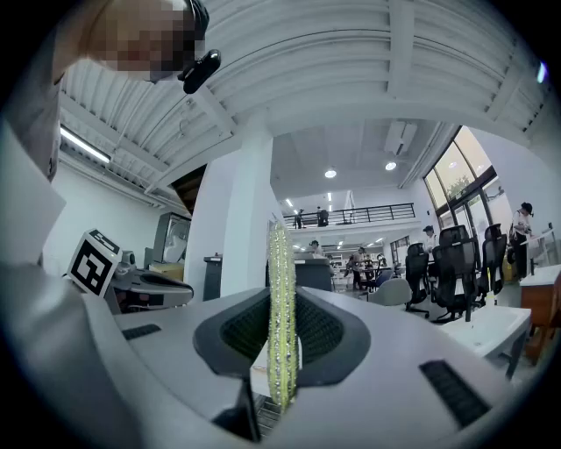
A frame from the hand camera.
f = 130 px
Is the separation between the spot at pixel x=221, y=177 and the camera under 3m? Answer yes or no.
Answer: Yes.
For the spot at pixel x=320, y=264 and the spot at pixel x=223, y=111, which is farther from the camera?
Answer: spot at pixel x=223, y=111
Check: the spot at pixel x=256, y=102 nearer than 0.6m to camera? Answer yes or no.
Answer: No.
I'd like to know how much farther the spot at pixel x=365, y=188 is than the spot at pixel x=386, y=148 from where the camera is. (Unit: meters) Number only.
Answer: 1.97
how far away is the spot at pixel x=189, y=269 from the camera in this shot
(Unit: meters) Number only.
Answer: 1.25
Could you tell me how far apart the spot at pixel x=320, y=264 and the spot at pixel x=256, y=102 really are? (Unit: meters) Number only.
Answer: 1.77
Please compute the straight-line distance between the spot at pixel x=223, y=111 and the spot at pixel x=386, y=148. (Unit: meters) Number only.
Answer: 5.35
